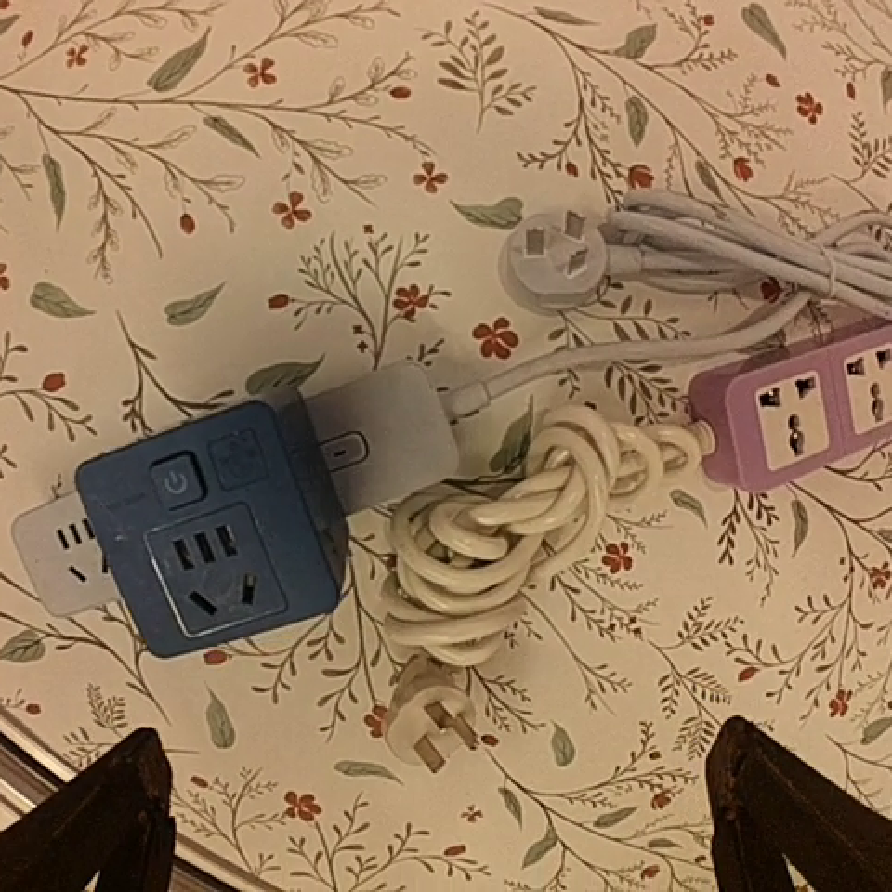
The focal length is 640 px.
### If the blue plug block at (216, 515) and the purple power strip at (794, 409) swapped places, which one would move rightward in the picture, the purple power strip at (794, 409) or the blue plug block at (216, 515)?
[a] the purple power strip
[b] the blue plug block
b

### In image coordinates where x increases rightward, what sign, positive or negative, does the horizontal displacement from the purple power strip at (794, 409) to the white power strip at (378, 422) have?
[a] negative
[b] positive
a

### Compared with the purple power strip at (794, 409), does the blue plug block at (216, 515) need the focus ring turned more toward minimum focus?
[a] no
[b] yes
b

### Would the camera flash's light be stronger by the time it reached the purple power strip at (794, 409) than at the blue plug block at (216, 515)?
[a] yes
[b] no
b

